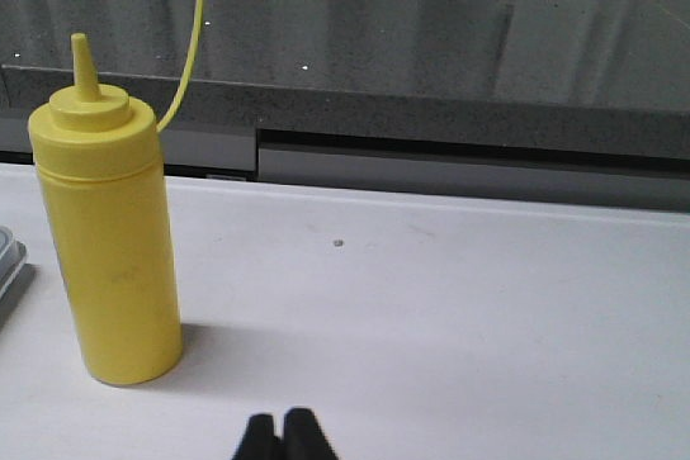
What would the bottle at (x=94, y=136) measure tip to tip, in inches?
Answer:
7.8 inches or so.
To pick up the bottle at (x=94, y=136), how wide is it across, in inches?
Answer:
2.3 inches, roughly.
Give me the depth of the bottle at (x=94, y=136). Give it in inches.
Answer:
About 11.5 inches from the camera.
